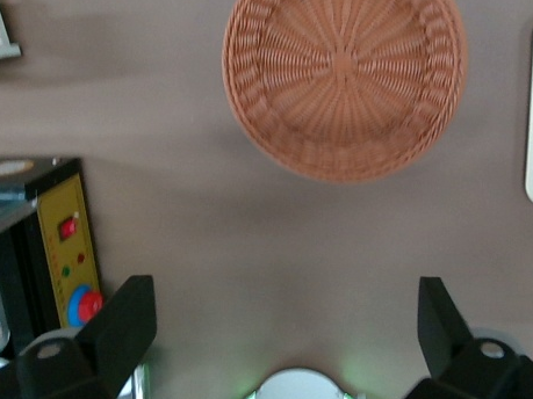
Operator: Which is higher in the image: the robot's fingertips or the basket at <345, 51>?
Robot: the basket at <345, 51>
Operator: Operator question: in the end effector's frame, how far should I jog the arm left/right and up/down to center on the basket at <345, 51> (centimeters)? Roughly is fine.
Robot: right: 4 cm, up: 9 cm
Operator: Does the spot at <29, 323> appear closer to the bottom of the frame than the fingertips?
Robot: yes
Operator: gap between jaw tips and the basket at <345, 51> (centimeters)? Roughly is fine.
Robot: 45 cm
